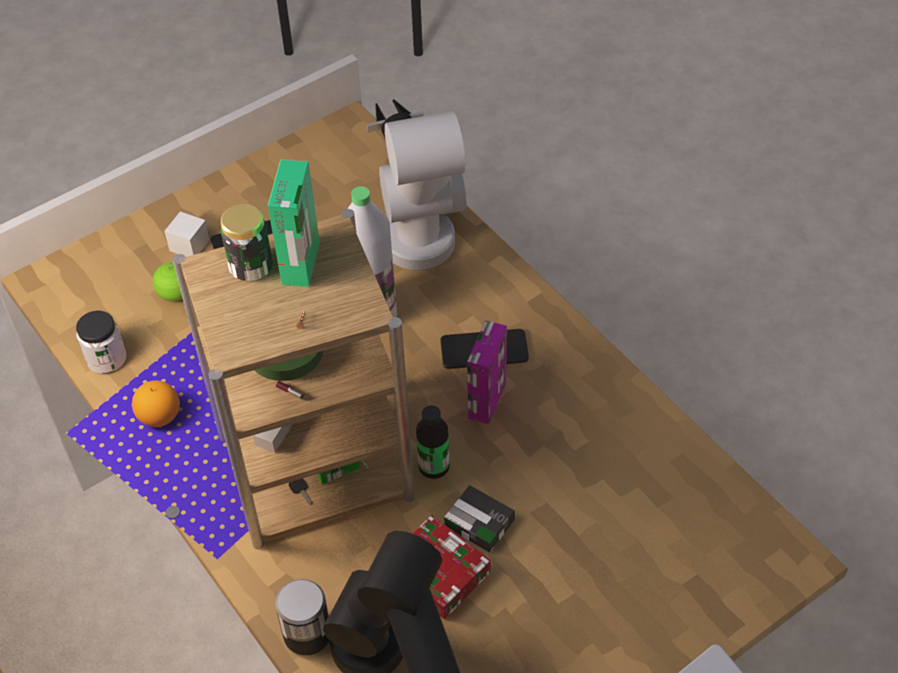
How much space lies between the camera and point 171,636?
9.653ft

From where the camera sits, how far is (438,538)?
7.198ft

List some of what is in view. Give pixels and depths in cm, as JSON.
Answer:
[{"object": "jar", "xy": [100, 342], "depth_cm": 239.5}, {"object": "block", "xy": [187, 235], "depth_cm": 259.2}]

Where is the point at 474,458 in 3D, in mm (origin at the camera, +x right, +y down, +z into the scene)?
(43, 204, 2335)

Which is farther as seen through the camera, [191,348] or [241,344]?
[191,348]

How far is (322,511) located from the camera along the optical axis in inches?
88.87

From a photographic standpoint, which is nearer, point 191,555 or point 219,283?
point 219,283

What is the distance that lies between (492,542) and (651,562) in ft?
0.829

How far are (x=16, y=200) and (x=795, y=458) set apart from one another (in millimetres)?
2128

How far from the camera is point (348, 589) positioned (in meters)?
2.027

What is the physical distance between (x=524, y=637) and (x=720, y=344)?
56.92 inches

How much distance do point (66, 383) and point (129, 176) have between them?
51.5 cm

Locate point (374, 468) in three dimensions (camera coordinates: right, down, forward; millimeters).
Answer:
(-123, 217, 2307)

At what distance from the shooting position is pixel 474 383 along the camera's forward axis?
2.299 meters

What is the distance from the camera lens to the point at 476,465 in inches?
91.58

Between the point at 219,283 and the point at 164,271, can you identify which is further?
the point at 164,271

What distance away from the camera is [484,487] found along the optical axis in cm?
229.9

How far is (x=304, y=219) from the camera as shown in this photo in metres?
1.914
